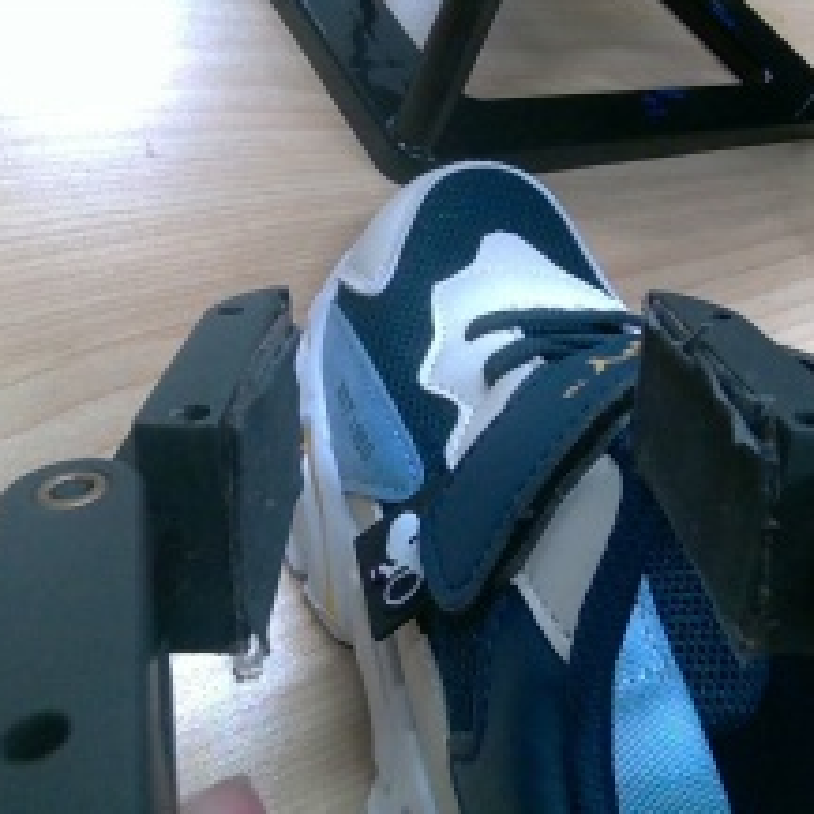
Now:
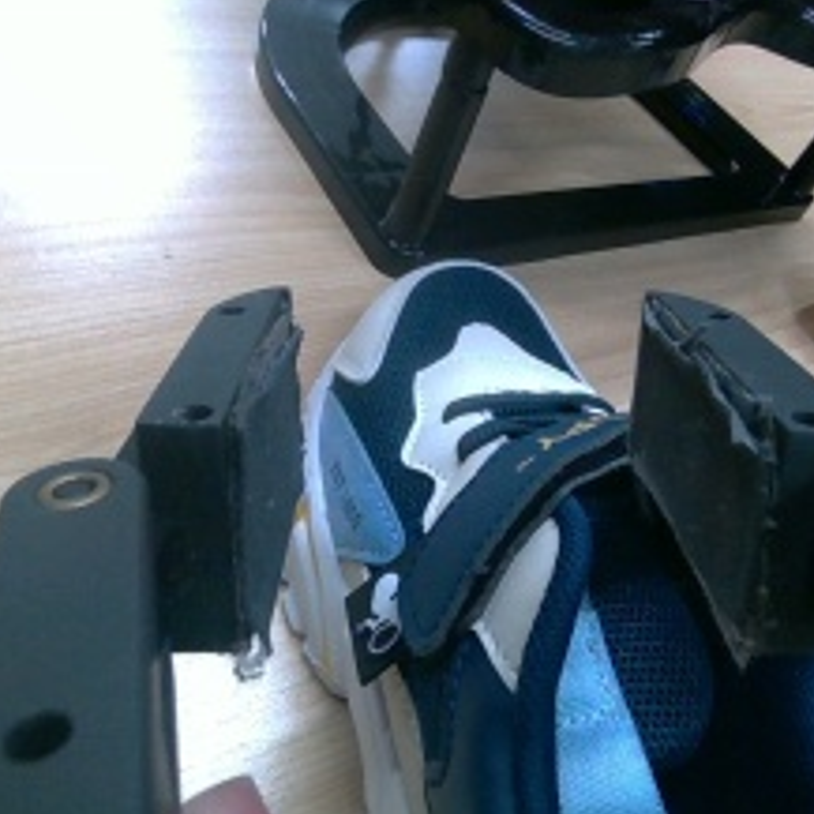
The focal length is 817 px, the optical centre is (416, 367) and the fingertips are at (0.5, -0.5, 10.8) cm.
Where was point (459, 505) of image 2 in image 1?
[490, 436]
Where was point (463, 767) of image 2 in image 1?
[499, 744]
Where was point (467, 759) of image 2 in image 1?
[504, 736]
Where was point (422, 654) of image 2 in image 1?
[449, 609]
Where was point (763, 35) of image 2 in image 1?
out of view
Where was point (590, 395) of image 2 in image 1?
[629, 313]
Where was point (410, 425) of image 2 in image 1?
[429, 343]
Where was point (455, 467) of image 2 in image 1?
[483, 391]
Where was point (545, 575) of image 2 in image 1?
[606, 521]
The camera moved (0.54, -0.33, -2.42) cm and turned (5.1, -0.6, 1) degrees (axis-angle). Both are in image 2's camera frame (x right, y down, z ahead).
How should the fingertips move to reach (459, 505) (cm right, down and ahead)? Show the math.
Match in image 1: (490, 436)
Lens distortion: small
With the camera's turn undone = (490, 436) rotated by (-5.1, 0.6, -1) degrees = (501, 509)
Disparity in x = 501 - 459 = 42 px
Pixels from centre = 501 - 416 = 85 px
Depth = (focal length · move right - pixels from centre · move ahead) / disparity = (817 · 0.54 - 85 · (-2.42)) / 42 = (441.18 - (-205.7)) / 42 = 646.88 / 42 = 15.4 cm
Right of the camera = (x - centre x) · depth / focal length = (459 - 416) · 15.4 / 817 = 0.8 cm
Down from the camera = (y - centre y) · depth / focal length = (505 - 367) · 15.4 / 817 = 2.6 cm
From the fingertips = (right, down, depth) - fingertips = (0.8, 2.6, 15.4) - (0.5, -0.5, 10.8) = (0.3, 3.1, 4.6) cm
Between the fingers? no
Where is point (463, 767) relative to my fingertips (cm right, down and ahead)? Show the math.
Match in image 1: (499, 744)
Lens distortion: small
With the camera's turn undone = (499, 744) rotated by (-5.1, 0.6, -1) degrees = (519, 835)
Disparity in y = 835 - 767 = 68 px
Pixels from centre = 835 - 367 = 468 px
Depth = (focal length · move down - pixels from centre · move ahead) / disparity = (817 · (-0.33) - 468 · (-2.42)) / 68 = (-269.61 - (-1132.56)) / 68 = 862.95 / 68 = 12.7 cm
Right of the camera = (x - centre x) · depth / focal length = (463 - 416) · 12.7 / 817 = 0.7 cm
Down from the camera = (y - centre y) · depth / focal length = (767 - 367) · 12.7 / 817 = 6.2 cm
From the fingertips = (right, down, depth) - fingertips = (0.7, 6.2, 12.7) - (0.5, -0.5, 10.8) = (0.2, 6.7, 1.9) cm
Between the fingers? no
